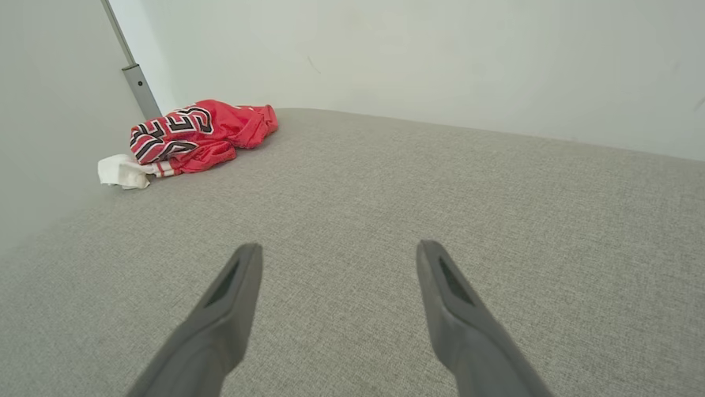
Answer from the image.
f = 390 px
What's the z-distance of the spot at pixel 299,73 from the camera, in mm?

804 millimetres.

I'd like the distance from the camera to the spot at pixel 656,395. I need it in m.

0.154 metres.

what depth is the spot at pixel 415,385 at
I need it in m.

0.181 metres.

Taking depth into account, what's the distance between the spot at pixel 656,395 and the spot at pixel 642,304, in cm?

5.3 centimetres.

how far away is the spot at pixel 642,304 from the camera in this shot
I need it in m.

0.193 metres.

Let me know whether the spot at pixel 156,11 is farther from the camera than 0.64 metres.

Yes.

